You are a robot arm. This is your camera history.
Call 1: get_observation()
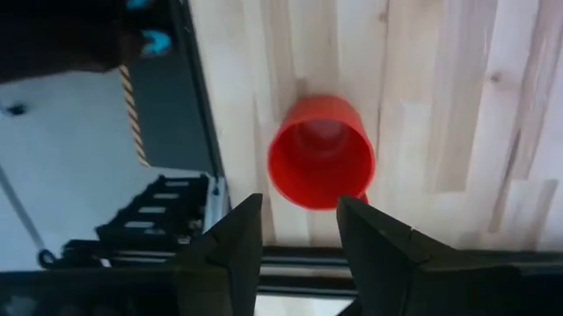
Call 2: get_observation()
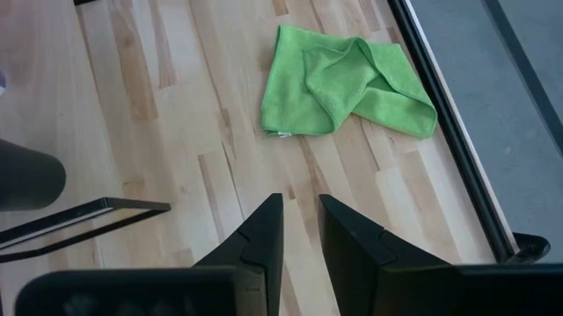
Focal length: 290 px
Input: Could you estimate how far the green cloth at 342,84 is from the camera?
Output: 0.465 m
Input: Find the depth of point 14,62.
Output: 0.322 m
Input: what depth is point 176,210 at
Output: 0.443 m
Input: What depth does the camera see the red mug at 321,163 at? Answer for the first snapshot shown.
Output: 0.310 m
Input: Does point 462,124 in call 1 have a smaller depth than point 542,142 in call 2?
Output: yes
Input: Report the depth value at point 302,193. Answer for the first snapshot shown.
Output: 0.259 m
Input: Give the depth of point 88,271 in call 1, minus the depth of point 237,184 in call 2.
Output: -0.419 m
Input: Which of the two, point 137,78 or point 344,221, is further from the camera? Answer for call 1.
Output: point 137,78
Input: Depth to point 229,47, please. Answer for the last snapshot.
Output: 0.498 m
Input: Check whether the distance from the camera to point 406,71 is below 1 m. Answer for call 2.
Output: yes
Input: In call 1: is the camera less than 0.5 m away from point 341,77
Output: yes
